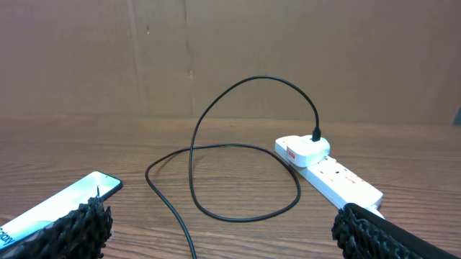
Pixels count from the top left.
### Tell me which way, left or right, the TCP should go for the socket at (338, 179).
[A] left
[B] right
[B]

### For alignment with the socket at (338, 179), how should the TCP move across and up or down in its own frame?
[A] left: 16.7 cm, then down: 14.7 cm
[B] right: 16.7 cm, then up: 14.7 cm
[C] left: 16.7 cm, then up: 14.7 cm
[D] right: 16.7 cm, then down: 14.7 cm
[D]

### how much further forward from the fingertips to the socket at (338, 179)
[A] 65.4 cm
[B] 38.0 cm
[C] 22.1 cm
[C]

